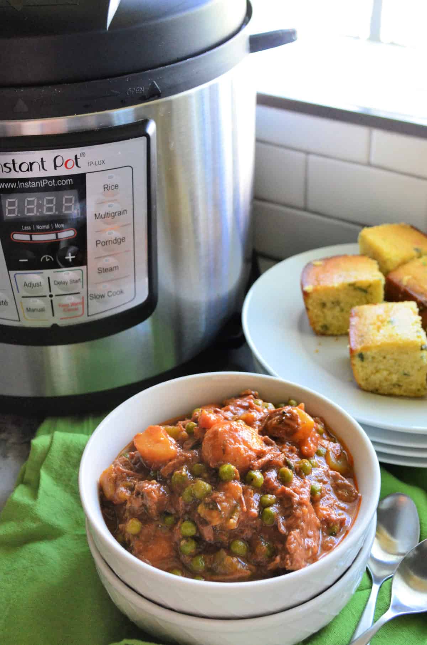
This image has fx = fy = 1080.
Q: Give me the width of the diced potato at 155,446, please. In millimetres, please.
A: 22 millimeters.
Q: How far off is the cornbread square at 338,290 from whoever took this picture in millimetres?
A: 730 millimeters.
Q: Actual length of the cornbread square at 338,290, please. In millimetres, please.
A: 59 millimeters.
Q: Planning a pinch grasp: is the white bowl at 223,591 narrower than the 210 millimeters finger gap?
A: Yep.
